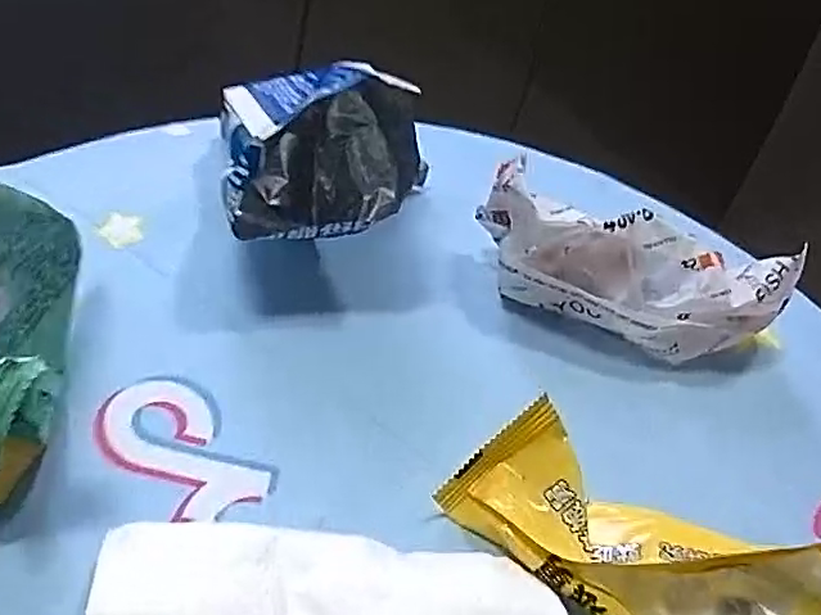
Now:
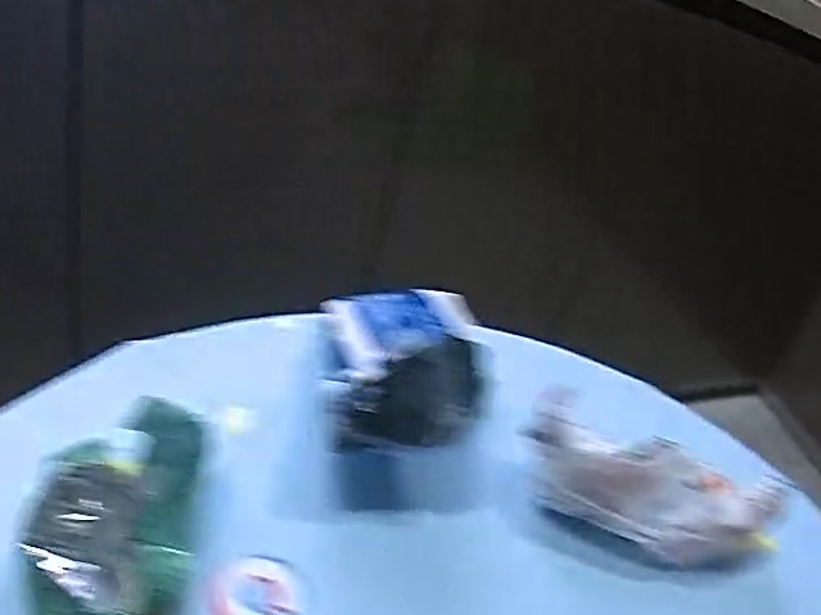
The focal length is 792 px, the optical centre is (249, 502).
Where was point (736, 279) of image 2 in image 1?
[682, 119]
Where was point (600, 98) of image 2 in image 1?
out of view
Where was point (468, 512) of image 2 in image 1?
[414, 308]
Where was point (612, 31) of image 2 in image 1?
out of view
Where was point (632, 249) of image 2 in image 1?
[570, 88]
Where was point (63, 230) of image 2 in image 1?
out of view
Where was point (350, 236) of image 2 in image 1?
hidden
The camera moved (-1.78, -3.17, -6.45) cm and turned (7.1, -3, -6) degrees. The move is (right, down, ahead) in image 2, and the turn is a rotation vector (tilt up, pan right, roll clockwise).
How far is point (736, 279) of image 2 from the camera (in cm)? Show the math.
Same point in image 1: (682, 119)
Lens distortion: too large to triangulate
Depth by eye: about 110.0 cm
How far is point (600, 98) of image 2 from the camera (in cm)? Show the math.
Same point in image 1: out of view, so can't triangulate
Depth by eye: about 76.1 cm
